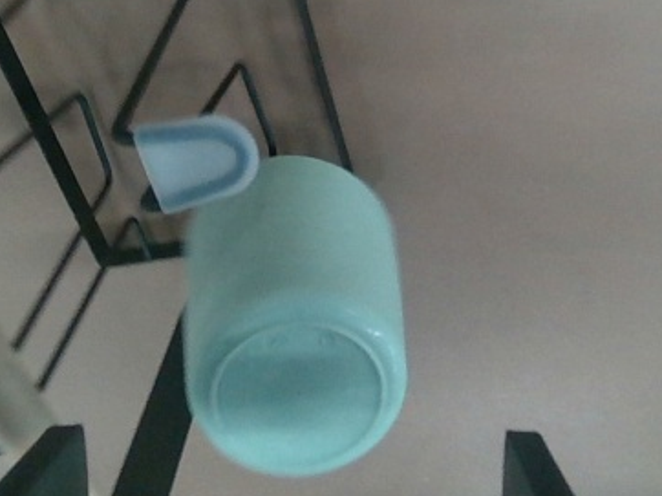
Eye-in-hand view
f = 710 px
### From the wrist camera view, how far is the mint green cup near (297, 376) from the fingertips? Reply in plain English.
Roughly 4.4 cm.

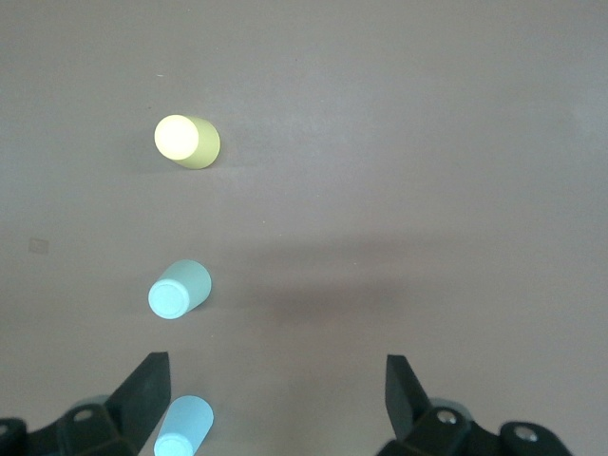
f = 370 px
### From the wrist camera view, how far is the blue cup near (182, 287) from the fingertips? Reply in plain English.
Roughly 36.6 cm.

